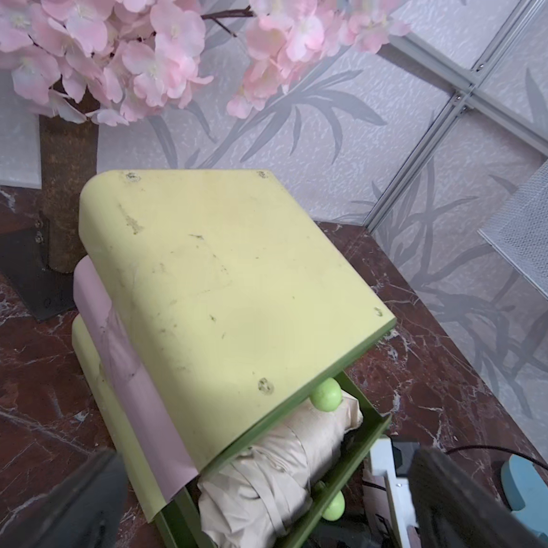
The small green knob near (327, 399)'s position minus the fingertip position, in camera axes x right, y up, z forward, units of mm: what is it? (44, -29, 140)
